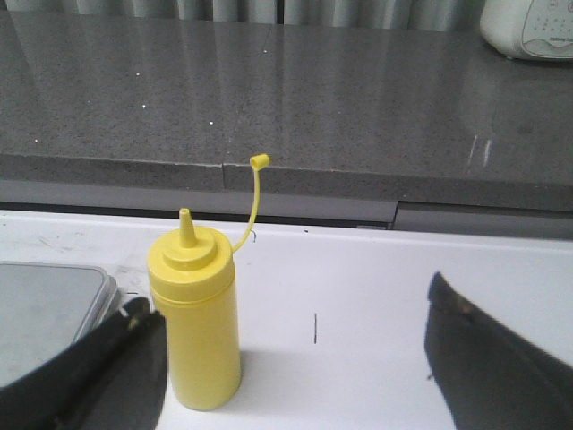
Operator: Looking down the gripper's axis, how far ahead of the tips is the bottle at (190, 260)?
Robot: Around 0.166 m to go.
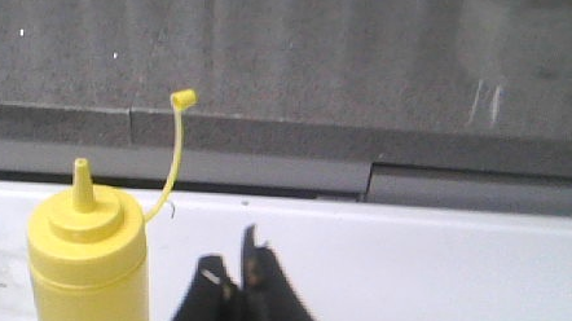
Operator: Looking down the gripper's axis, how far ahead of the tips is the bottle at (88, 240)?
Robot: Around 0.180 m to go.
